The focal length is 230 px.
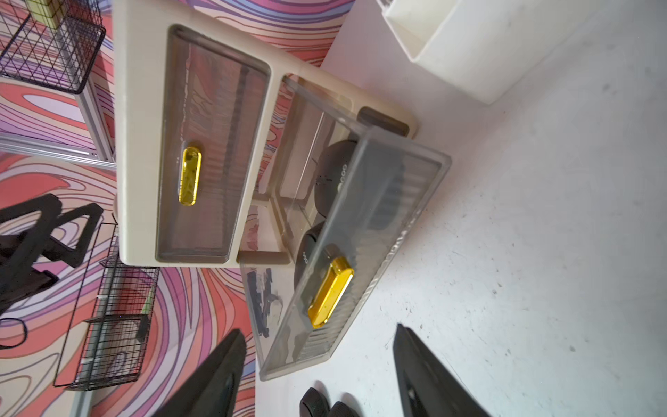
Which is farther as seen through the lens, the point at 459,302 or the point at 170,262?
the point at 170,262

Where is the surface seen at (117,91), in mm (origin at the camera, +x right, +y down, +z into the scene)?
(-140, -74, 159)

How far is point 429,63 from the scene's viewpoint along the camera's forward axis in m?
0.163

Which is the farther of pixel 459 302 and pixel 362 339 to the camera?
pixel 362 339

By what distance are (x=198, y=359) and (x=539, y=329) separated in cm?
75.4

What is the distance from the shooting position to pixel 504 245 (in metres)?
0.178

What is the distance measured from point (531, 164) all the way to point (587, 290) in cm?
8.2

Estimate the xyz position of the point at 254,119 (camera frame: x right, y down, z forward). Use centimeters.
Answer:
(-5.7, -6.9, 19.5)

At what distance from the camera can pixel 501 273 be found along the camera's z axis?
0.178m

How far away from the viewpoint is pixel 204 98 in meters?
0.177

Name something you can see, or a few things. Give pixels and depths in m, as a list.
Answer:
- smoky-grey drawer [383, 231]: 0.140 m

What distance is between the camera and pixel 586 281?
0.139 metres

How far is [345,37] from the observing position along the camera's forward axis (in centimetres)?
44.3

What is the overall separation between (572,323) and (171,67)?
30.0 cm

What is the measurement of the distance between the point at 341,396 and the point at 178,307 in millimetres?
554

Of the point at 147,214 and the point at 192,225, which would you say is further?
the point at 192,225

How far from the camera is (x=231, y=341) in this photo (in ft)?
0.277

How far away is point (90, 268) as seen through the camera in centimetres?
59.1
